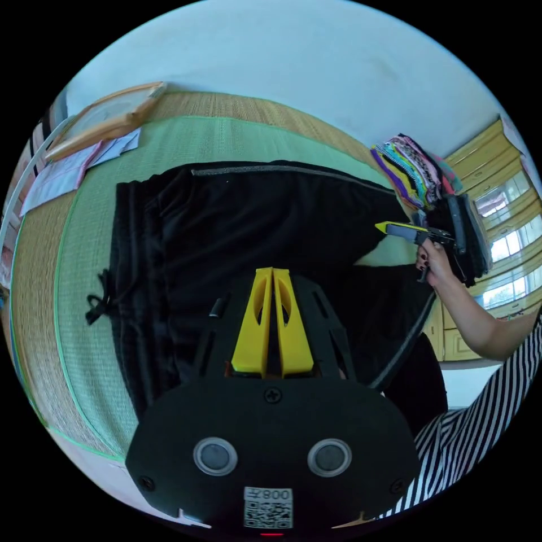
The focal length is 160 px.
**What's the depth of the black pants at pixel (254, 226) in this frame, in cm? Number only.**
25.5

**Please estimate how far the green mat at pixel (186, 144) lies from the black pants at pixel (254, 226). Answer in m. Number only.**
0.257

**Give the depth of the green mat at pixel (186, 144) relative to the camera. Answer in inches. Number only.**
9.5

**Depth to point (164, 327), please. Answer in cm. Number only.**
17.1

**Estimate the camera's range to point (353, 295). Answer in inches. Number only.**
11.7

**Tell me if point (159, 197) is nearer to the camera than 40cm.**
yes

